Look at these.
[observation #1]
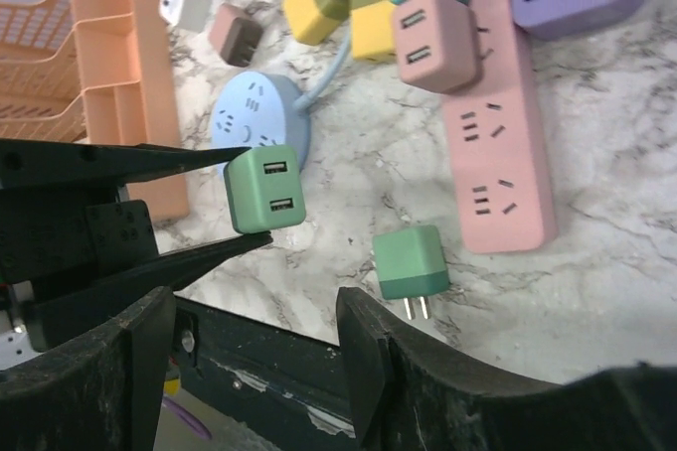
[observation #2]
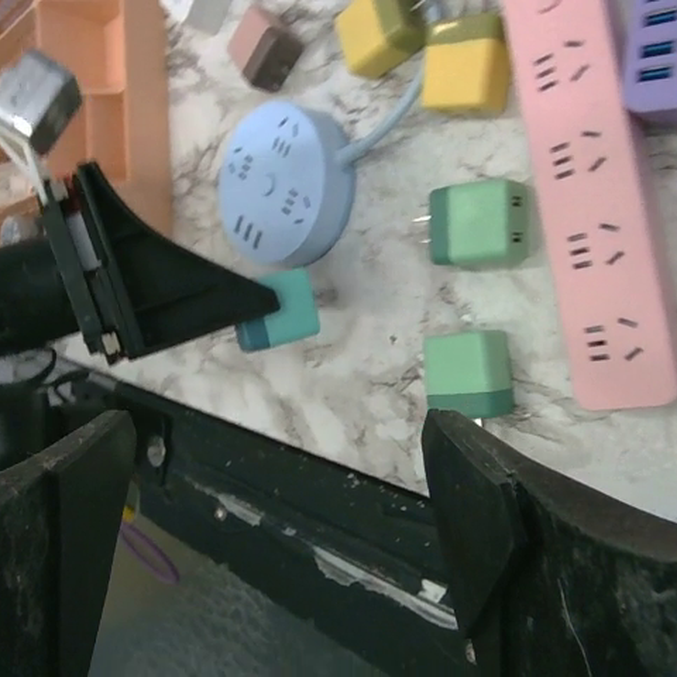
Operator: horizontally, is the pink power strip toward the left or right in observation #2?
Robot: Right
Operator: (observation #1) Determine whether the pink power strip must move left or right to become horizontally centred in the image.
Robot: Left
